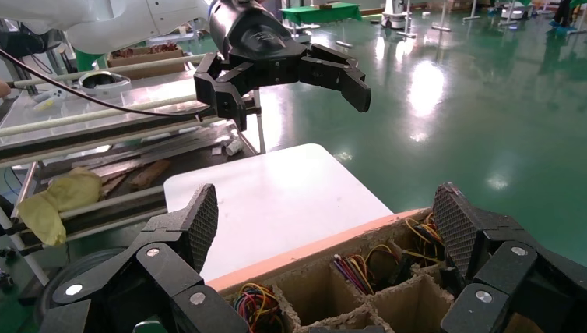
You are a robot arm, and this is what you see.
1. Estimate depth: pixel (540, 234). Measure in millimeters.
1848 millimeters
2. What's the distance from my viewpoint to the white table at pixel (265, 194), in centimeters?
102 centimeters
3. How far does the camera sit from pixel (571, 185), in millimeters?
2189 millimeters
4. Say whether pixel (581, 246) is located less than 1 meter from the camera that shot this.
no
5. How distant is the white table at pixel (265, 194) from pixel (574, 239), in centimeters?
184 centimeters
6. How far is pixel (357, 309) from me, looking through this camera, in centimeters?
41 centimeters
